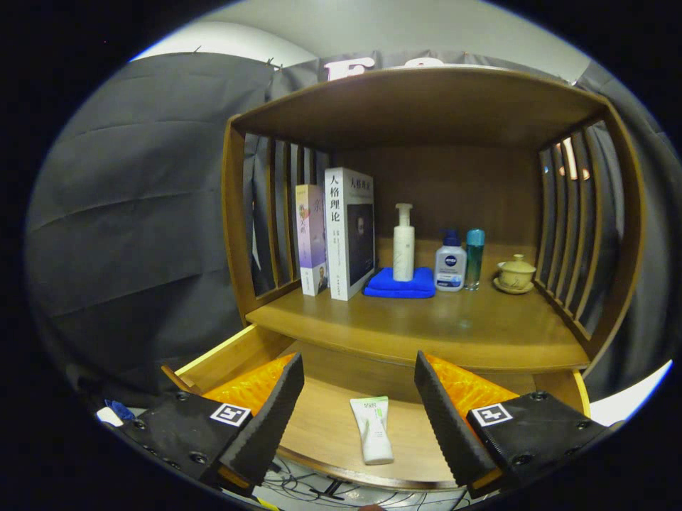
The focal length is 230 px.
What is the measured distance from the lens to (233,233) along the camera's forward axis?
34.9cm

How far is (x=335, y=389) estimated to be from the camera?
0.306 metres

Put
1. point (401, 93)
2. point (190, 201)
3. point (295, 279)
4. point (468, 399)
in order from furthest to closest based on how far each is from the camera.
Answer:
point (190, 201) > point (295, 279) > point (401, 93) > point (468, 399)

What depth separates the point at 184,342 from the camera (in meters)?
0.731

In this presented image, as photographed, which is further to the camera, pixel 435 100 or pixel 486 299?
pixel 486 299

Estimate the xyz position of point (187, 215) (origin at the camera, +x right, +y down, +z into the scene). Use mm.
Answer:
(-614, -187, 765)

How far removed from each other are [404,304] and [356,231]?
0.179 m

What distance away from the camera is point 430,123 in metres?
0.338

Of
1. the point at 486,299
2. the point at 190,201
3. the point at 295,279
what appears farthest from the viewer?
the point at 190,201

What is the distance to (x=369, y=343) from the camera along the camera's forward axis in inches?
10.89

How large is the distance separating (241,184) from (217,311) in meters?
0.753

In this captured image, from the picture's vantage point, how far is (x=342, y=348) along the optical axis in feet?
0.901

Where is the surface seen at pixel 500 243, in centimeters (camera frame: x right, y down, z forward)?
(36.3, -3.7, 44.4)

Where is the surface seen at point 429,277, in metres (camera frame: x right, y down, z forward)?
(0.185, 0.052, 0.463)

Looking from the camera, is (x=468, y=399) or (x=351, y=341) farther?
(x=351, y=341)

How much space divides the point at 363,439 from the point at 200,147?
1157mm

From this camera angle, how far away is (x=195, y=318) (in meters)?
0.787

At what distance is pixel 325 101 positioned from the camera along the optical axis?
27.5cm

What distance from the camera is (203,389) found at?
24.2 centimetres

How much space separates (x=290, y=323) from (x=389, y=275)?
254 millimetres

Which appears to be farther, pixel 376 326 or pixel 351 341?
pixel 376 326

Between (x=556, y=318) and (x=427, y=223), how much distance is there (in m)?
0.375

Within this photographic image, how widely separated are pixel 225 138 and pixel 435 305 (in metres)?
0.493
